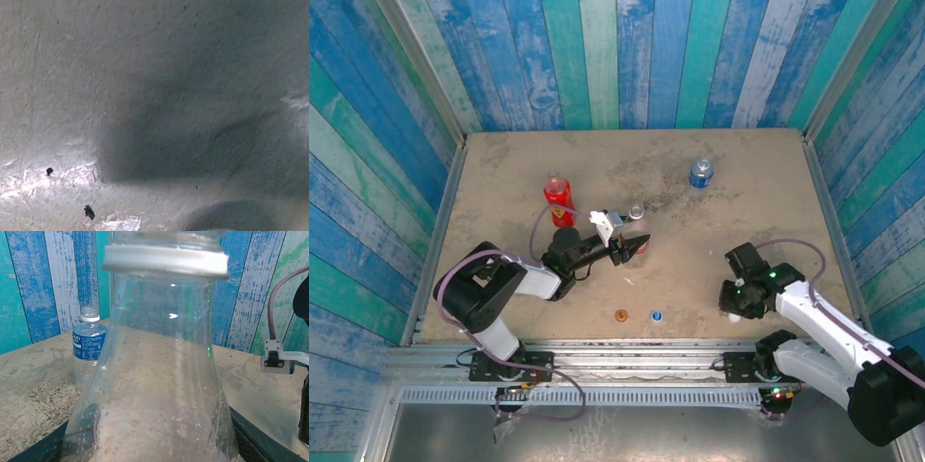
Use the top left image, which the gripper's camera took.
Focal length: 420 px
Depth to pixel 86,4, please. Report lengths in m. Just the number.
0.10
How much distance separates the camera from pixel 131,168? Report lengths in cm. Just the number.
12
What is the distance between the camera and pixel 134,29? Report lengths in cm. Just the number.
10
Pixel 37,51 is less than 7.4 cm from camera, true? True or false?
False.
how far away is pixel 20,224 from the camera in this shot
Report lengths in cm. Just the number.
13
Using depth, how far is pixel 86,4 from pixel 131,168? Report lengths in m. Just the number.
0.04
